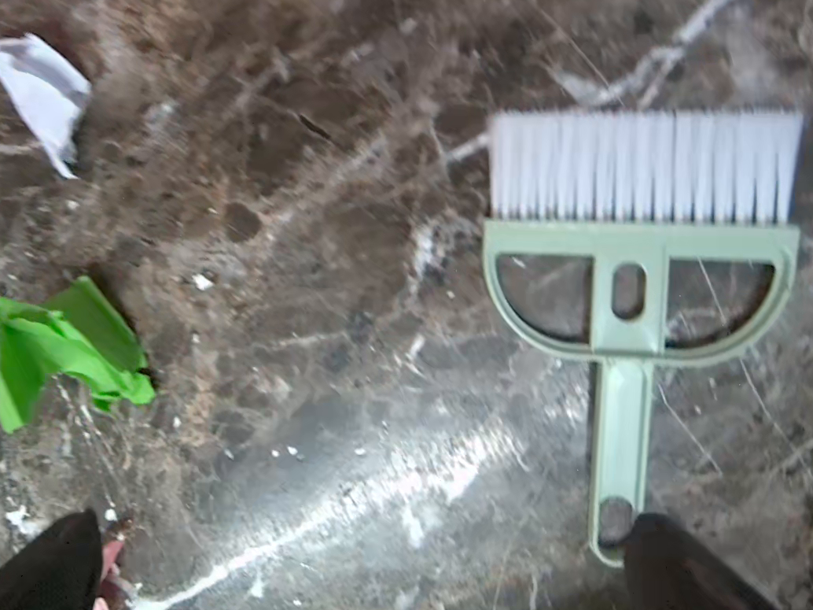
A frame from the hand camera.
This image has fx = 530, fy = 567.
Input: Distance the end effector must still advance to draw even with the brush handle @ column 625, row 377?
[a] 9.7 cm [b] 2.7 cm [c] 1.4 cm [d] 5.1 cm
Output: a
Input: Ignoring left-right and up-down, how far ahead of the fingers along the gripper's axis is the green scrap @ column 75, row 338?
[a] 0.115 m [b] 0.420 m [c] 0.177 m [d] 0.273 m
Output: a
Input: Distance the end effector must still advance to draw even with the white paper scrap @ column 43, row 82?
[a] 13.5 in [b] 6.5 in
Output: b
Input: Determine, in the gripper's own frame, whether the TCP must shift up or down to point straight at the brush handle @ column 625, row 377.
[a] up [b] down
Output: b
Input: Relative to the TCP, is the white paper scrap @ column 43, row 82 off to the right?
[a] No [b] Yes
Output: a
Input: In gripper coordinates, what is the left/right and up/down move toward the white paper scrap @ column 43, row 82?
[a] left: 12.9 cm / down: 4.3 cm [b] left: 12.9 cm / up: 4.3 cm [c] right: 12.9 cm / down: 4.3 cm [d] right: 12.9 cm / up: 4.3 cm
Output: b
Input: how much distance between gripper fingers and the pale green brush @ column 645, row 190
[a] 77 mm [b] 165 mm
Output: b
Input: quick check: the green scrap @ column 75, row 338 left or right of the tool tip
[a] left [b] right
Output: a
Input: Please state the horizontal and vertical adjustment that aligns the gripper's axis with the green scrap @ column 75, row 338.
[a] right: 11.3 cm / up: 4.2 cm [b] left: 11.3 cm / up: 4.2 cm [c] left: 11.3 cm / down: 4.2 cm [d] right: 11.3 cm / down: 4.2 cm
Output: c
